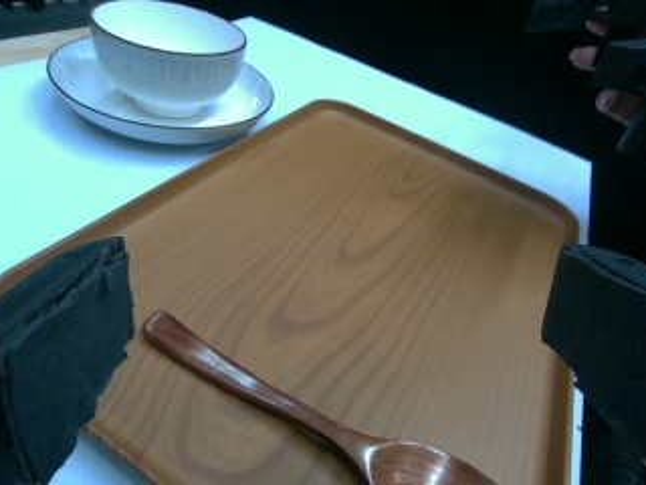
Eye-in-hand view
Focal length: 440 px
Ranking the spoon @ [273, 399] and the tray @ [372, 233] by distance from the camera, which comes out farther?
tray

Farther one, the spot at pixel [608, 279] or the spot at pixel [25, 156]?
spot at pixel [25, 156]

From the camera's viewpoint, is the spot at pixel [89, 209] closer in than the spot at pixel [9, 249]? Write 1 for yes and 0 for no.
0

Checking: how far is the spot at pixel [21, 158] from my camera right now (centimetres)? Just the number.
28.1

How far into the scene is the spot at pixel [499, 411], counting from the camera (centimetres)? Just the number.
22.8

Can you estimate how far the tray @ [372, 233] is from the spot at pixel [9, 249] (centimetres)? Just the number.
22.3

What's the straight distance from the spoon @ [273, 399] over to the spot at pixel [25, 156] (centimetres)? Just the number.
23.7

